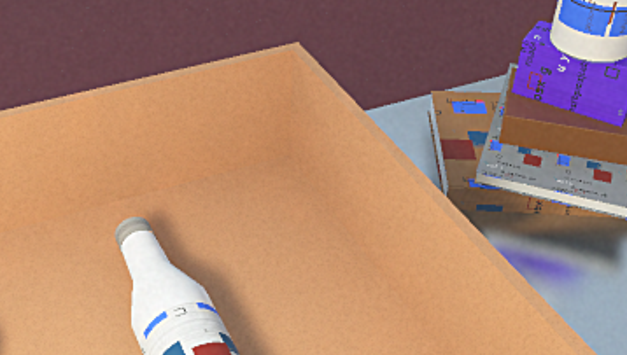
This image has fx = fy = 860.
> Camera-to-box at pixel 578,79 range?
I'd estimate 0.77 m.
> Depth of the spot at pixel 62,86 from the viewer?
Looks like 2.36 m.
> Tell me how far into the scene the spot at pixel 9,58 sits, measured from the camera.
I'd say 2.47 m.
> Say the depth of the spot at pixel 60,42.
It's 2.55 m away.
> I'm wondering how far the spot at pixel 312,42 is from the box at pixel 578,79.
About 1.88 m apart.
